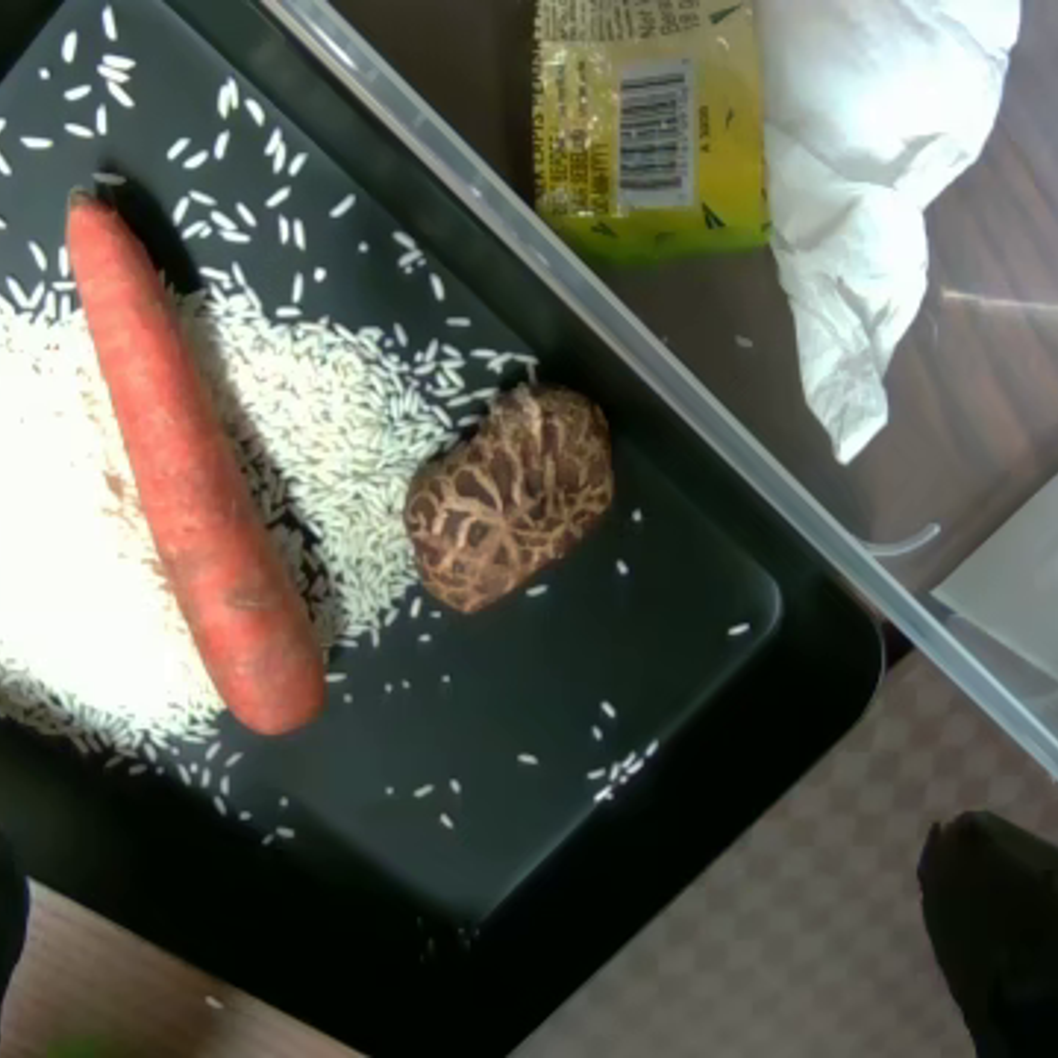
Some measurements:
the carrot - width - 23 mm
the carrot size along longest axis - 132 mm
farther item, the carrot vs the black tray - the black tray
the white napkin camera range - 218 mm
